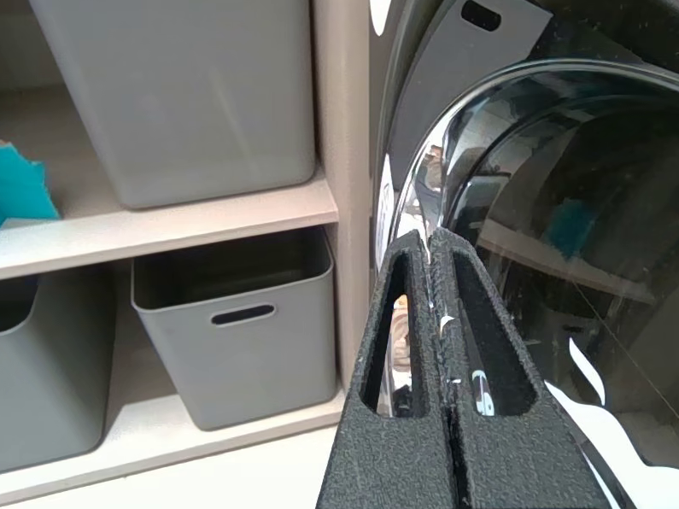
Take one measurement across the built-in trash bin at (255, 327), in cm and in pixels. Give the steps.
Real size ≈ 23.3 cm
Edges: (156, 346), (332, 314)
Size in pixels = √((332 − 156)² + (346 − 314)²) = 179 px
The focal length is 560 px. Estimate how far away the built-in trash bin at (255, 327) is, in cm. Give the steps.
Distance = focal length × real size / size in pixels = 560 × 23.3 / 179 = 72.9 cm
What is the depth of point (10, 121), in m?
0.779
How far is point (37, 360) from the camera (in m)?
0.693
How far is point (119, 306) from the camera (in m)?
1.035
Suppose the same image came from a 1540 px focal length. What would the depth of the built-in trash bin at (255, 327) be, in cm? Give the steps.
Distance = focal length × real size / size in pixels = 1540 × 23.3 / 179 = 200.5 cm
